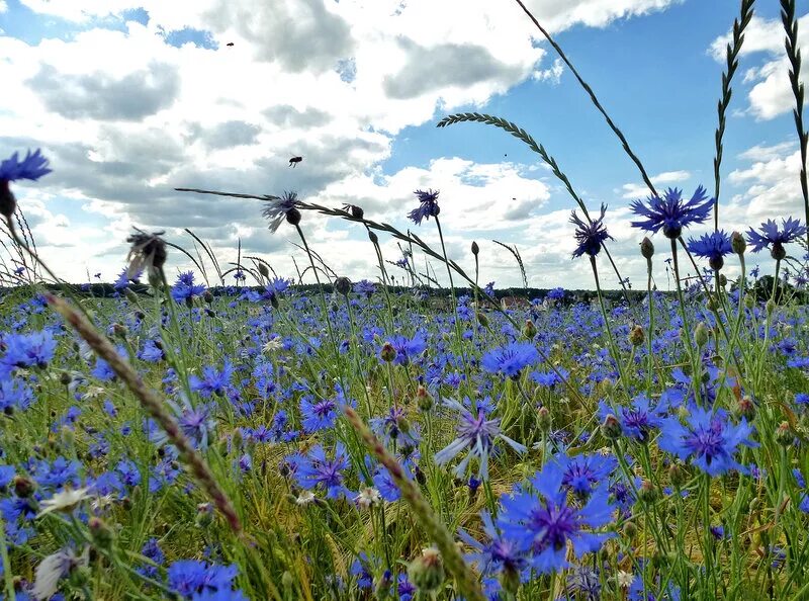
How far back from the lens is the drooping grass stalk at (x=151, y=407)?
A) 82 mm
B) 129 mm
C) 52 mm
D) 204 mm
Answer: D
Tell me the width of the clump of cornflowers at (x=553, y=520) in the real world.
A) 91 mm
B) 44 mm
Answer: B
Along the viewing direction, how far away is the clump of cornflowers at (x=553, y=520)?
A) 305 mm
B) 485 mm
C) 772 mm
D) 1228 mm
Answer: A
